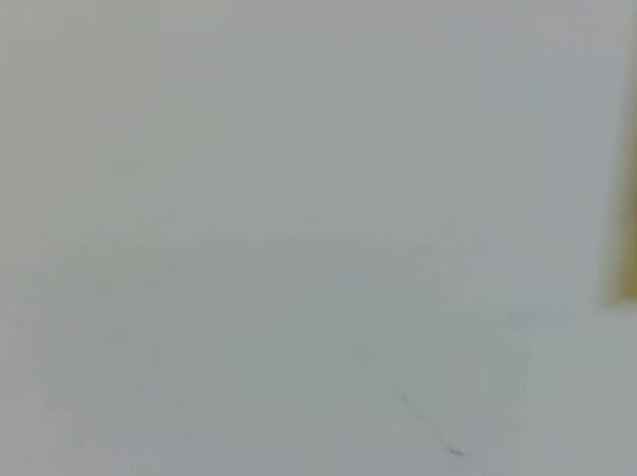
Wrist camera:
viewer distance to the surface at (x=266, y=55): 59 centimeters
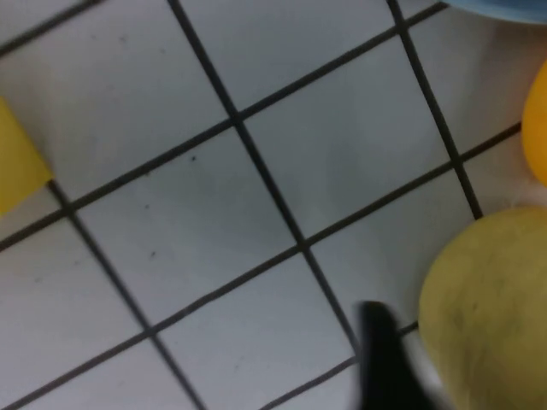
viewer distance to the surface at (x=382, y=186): 15 centimeters
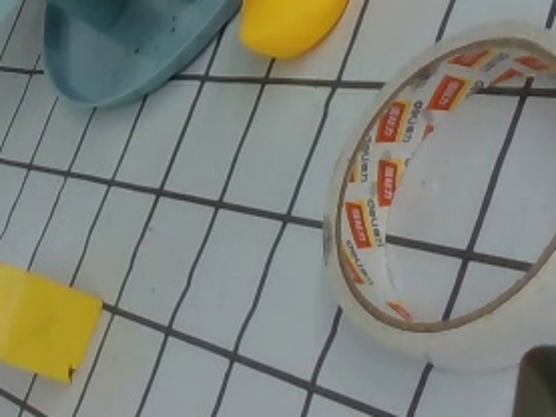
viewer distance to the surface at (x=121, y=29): 55 centimeters
